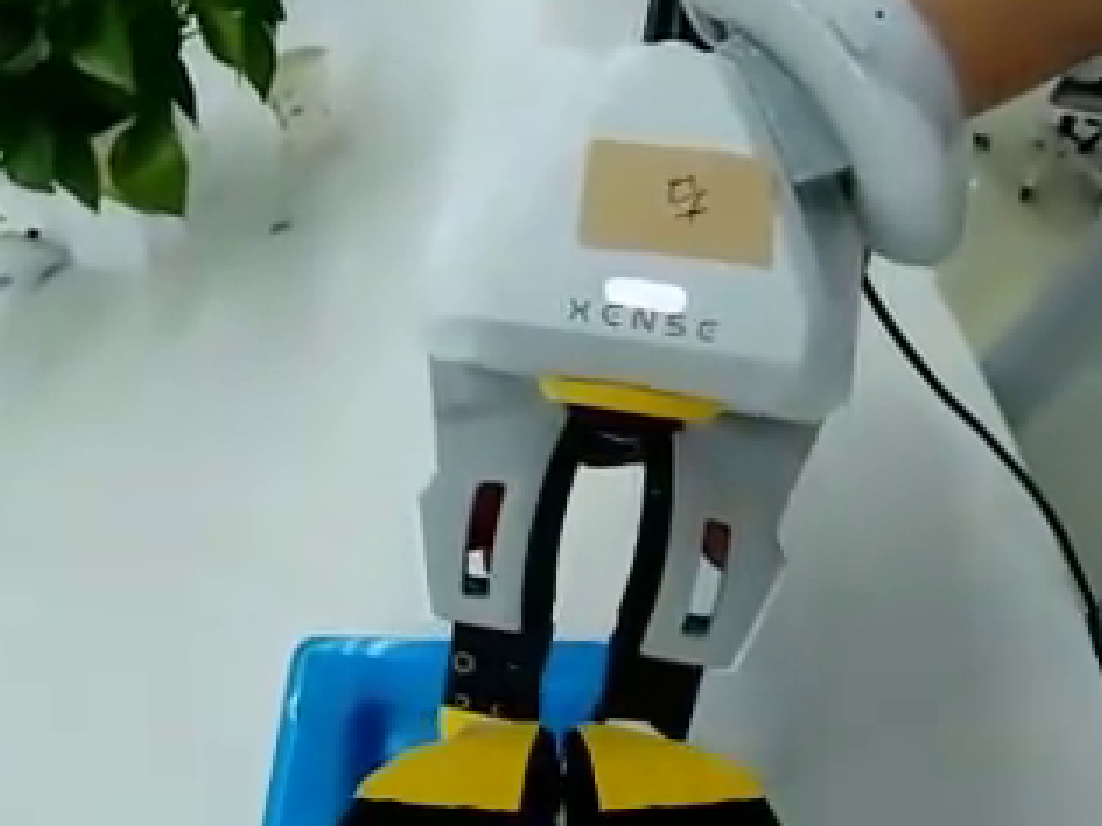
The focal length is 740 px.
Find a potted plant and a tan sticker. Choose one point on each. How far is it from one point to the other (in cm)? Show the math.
Potted plant: pixel (61, 89), depth ≈ 37.2 cm
Tan sticker: pixel (659, 197), depth ≈ 9.7 cm
Difference in the image plane ≈ 37.3 cm
Depth difference = 37.2 - 9.7 = 27.5 cm
Total distance = √(difference in the image plane² + depth difference²) = √(37.3² + 27.5²) = 46.3 cm
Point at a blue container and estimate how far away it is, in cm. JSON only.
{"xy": [365, 694], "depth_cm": 27.6}
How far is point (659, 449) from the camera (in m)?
0.16
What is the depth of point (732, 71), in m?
0.10
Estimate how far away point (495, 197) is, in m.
0.10
